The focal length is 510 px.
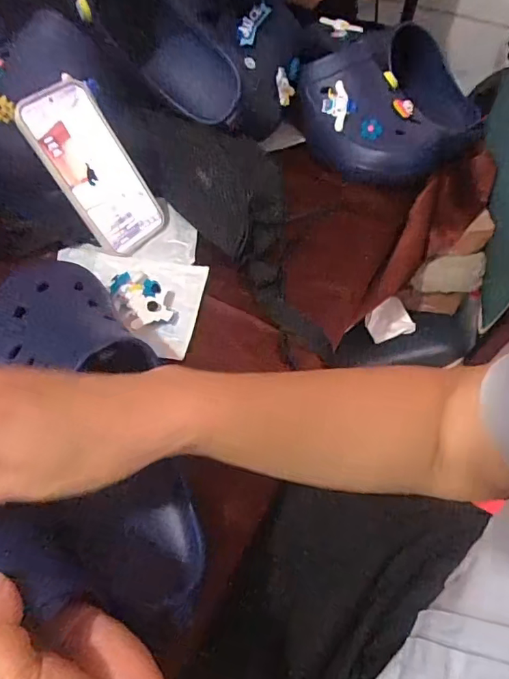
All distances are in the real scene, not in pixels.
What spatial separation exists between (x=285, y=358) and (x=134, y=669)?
0.978 ft

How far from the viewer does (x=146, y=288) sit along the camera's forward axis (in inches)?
19.83

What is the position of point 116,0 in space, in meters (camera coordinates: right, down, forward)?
(-0.135, -0.332, 0.512)

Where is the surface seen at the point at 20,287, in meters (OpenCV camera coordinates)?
(-0.196, -0.043, 0.431)

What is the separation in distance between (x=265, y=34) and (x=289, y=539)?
22.19 inches

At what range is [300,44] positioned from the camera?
24.89 inches

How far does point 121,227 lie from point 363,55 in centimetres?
38.9

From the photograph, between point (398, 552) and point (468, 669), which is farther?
point (398, 552)

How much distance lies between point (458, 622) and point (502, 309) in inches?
20.25

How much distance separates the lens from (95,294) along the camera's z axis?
0.444 meters

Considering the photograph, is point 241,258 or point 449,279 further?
point 449,279

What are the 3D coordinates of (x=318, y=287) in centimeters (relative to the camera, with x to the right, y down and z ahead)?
(6.9, -5.6, 55.5)

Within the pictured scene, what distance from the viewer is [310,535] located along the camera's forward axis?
0.419 m

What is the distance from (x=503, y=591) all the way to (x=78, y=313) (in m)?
0.341

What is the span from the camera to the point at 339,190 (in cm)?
62.4

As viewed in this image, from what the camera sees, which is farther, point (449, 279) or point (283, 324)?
point (449, 279)

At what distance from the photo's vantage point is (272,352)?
0.491 metres

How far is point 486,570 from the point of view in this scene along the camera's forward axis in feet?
0.778

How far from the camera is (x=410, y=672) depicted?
0.793ft

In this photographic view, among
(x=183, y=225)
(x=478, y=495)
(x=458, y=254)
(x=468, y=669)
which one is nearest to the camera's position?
(x=468, y=669)

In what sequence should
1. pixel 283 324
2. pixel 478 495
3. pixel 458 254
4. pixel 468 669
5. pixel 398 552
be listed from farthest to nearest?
pixel 458 254 → pixel 283 324 → pixel 398 552 → pixel 478 495 → pixel 468 669

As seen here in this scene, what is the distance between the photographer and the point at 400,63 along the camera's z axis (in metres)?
0.679

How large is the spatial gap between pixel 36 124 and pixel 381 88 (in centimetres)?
41.0
